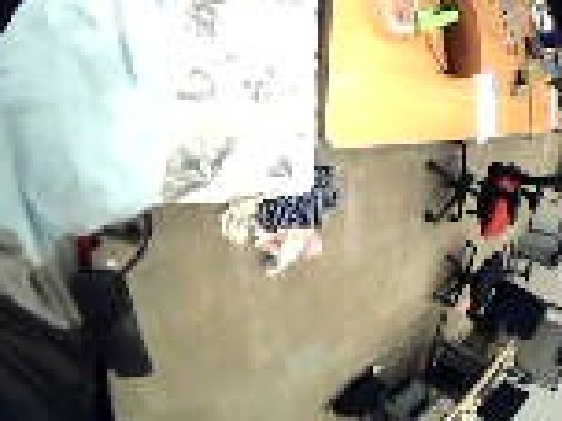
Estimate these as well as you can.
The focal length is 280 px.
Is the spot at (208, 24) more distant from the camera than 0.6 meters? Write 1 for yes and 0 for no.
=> 0
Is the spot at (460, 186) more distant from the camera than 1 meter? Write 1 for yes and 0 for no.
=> 1
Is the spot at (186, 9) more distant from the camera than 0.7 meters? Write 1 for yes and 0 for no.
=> 0
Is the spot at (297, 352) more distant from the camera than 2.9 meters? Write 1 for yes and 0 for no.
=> 0
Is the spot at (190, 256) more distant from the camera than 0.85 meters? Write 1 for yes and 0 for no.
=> 1
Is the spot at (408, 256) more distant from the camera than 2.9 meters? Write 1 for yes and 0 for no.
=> 0
